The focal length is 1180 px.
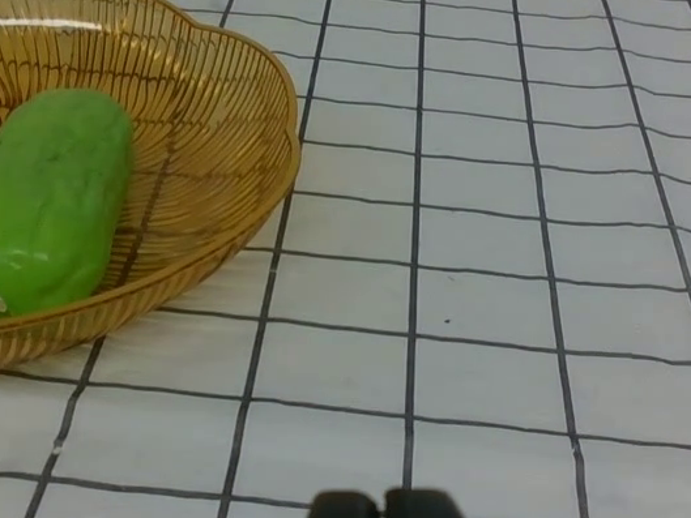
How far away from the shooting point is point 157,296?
34.3cm

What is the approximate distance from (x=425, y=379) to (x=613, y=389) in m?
0.059

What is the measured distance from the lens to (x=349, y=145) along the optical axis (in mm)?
482

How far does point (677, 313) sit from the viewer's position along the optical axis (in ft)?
1.325

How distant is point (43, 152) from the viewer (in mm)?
362

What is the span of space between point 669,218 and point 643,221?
0.011 metres

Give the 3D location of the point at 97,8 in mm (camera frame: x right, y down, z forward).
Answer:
(-103, -104, 491)

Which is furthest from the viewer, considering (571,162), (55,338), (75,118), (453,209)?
(571,162)

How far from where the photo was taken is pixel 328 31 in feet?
1.883

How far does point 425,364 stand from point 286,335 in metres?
0.045

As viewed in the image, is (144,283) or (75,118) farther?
(75,118)

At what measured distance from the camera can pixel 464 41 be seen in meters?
0.579

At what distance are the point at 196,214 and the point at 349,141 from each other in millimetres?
88

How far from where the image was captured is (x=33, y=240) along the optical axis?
0.334m

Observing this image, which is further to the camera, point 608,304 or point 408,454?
point 608,304

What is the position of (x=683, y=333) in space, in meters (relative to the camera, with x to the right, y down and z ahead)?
(0.113, 0.025, 0.395)

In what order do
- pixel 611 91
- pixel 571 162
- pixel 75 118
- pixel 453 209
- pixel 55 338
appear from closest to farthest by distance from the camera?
pixel 55 338, pixel 75 118, pixel 453 209, pixel 571 162, pixel 611 91

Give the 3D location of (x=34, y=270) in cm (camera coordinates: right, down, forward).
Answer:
(-8.7, 0.3, 33.2)

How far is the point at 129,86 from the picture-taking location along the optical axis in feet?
1.584

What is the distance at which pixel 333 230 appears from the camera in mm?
428

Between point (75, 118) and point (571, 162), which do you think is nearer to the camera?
point (75, 118)

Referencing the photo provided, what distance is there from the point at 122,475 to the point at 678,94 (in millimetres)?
341

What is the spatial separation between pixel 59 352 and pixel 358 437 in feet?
0.311
